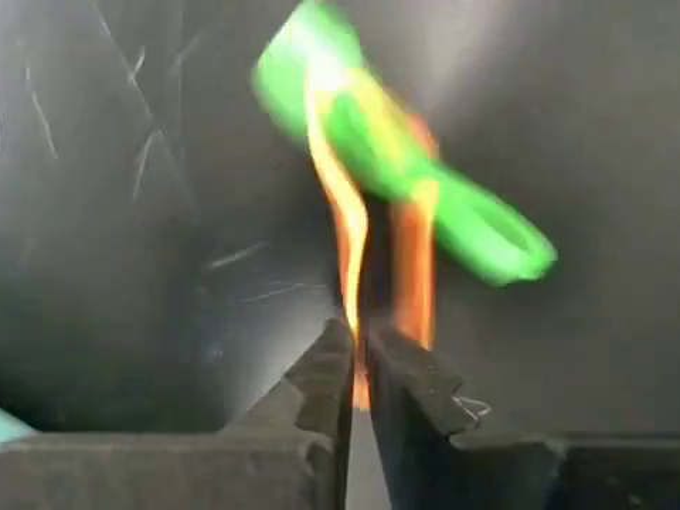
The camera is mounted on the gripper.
1. Guess how far the point at (x=177, y=373) is from the lens. Measure in mm.
approximately 119 millimeters
2. If you measured straight from the point at (x=216, y=313) to the point at (x=660, y=452) with a ruler, what would you get (mm)?
approximately 96 millimeters
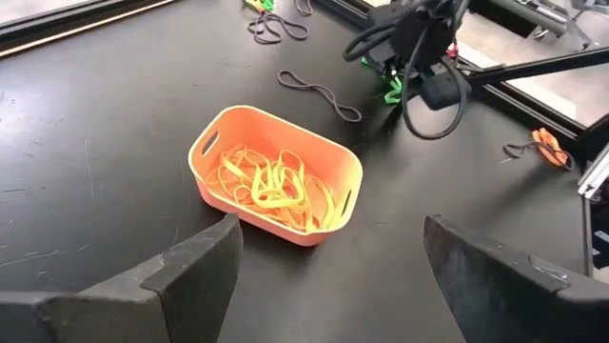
3. Guess how far the point at (x=449, y=144) is from the lens. Measure in mm.
approximately 460 millimeters
4. If you measured straight from the point at (x=266, y=71) to the point at (x=254, y=117) with a ruler, what would you get (mm)?
approximately 157 millimeters
